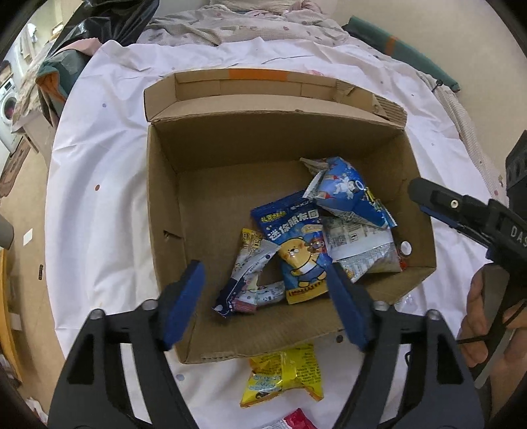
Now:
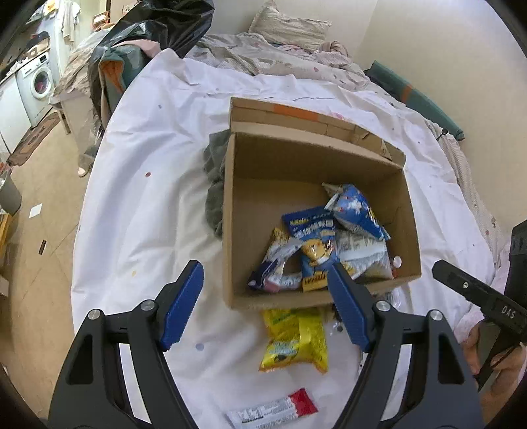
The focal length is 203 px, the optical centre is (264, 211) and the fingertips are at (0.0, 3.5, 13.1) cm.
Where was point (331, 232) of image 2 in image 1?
[316, 227]
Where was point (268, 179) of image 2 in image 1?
[228, 165]
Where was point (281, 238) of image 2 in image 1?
[251, 241]
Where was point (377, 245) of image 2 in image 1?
[380, 235]
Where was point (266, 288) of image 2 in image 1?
[239, 309]
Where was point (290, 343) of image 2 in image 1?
[272, 379]
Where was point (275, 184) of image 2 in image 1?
[238, 170]
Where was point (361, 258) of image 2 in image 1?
[360, 254]
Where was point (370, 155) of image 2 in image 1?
[358, 115]
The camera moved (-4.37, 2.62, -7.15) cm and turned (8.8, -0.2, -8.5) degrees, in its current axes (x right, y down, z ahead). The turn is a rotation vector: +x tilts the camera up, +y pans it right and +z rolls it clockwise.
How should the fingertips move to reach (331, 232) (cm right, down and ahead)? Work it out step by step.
Match in image 1: (316, 227)
Lens distortion: small
Corrected for the turn = (316, 227) rotated by (-8.8, 0.2, 8.5) degrees = (313, 267)
Parallax in y = 267 - 232 = 35 px
Pixels from centre = 267 - 211 = 56 px
Depth = (focal length × move down - pixels from centre × move ahead) / parallax = (203 × 2.62 - 56 × (-7.15)) / 35 = (531.86 - (-400.4)) / 35 = 932.26 / 35 = 26.6 cm
Right of the camera ≈ 9.1 cm
Down from the camera ≈ 2.8 cm
From the fingertips = (right, down, depth) - fingertips = (9.1, 2.8, 26.6) - (0.0, 3.5, 13.1) = (9.1, -0.7, 13.5) cm
Between the fingers? no
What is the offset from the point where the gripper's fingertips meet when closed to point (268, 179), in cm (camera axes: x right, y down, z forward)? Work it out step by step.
Match in image 1: (228, 165)
Lens distortion: small
Corrected for the turn = (228, 165) rotated by (-8.8, 0.2, 8.5) degrees = (234, 192)
Parallax in x = 234 - 268 = -34 px
Pixels from centre = 234 - 264 = -30 px
Depth = (focal length × move right - pixels from centre × move ahead) / parallax = (203 × (-4.37) - (-30) × (-7.15)) / (-34) = (-887.11 - 214.5) / (-34) = -1101.61 / (-34) = 32.4 cm
Right of the camera = (x - centre x) × depth / focal length = (268 - 264) × 32.4 / 203 = 0.6 cm
Down from the camera = (y - centre y) × depth / focal length = (179 - 211) × 32.4 / 203 = -5.1 cm
From the fingertips = (right, down, depth) - fingertips = (0.6, -5.1, 32.4) - (0.0, 3.5, 13.1) = (0.6, -8.6, 19.3) cm
Between the fingers? no
